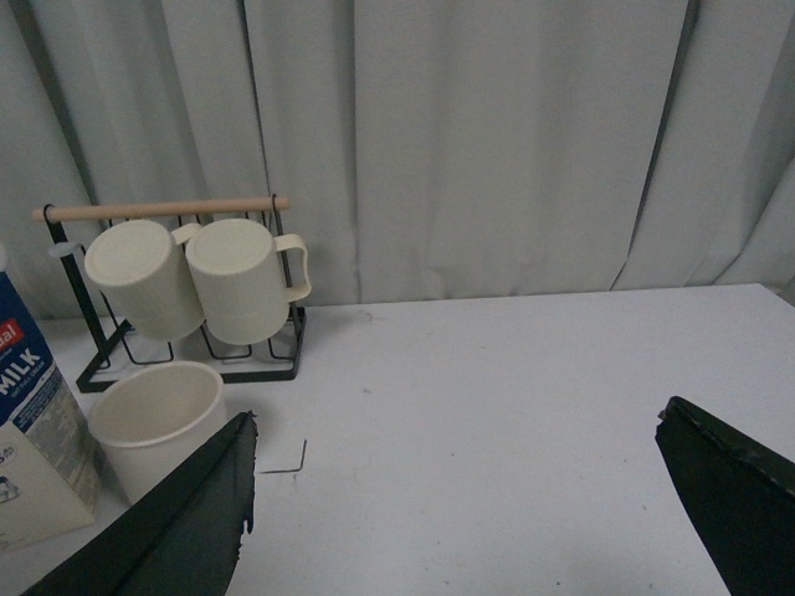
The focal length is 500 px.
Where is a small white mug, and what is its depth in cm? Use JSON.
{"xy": [137, 263], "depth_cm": 42.3}
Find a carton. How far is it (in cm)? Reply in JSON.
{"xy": [47, 447], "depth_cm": 34.2}
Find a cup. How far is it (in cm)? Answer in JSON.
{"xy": [162, 412], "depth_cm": 41.8}
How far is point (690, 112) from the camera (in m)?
0.51
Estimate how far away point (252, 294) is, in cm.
44.2
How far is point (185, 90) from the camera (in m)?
0.47
